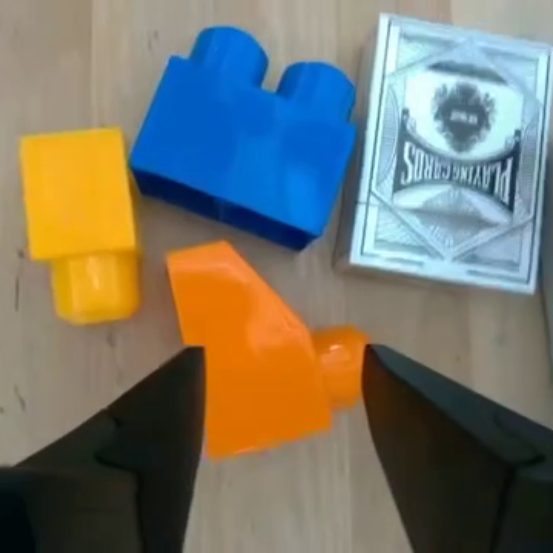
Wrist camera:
Operator: Width across the orange plastic brick @ (72, 162), please.
Robot: 0.031 m
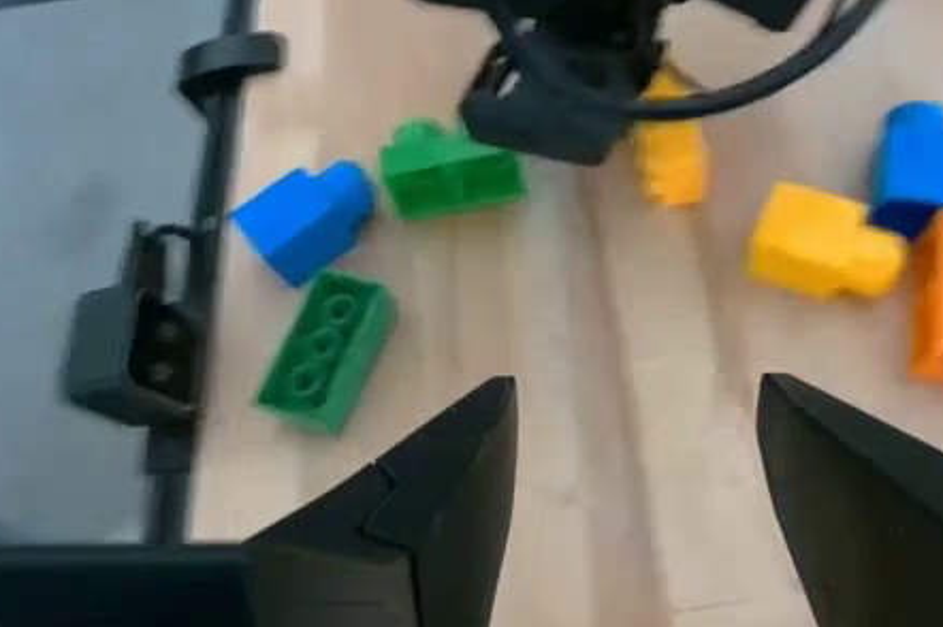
Operator: Width across the green brick @ (340, 329), please.
Robot: 0.037 m
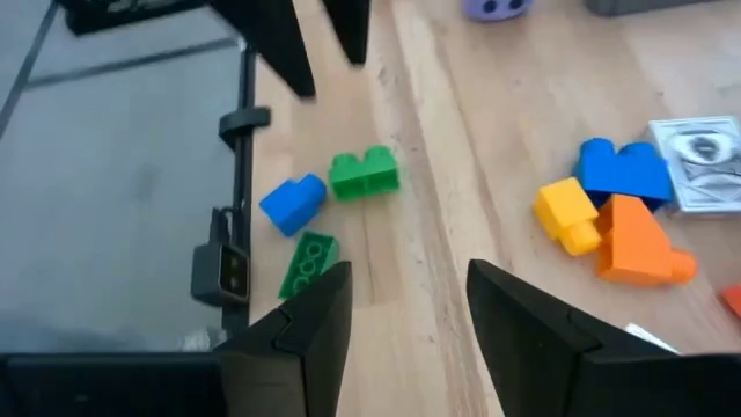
Operator: Width across the blue brick @ (292, 203), please.
Robot: 0.057 m
